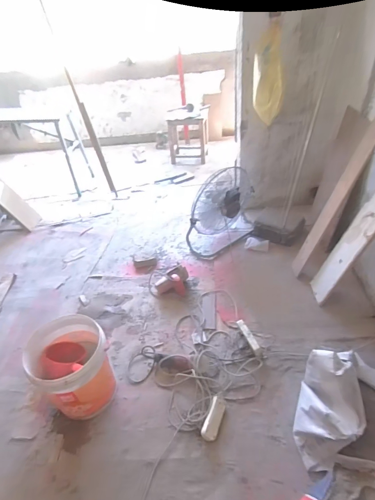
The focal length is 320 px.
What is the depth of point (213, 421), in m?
1.304
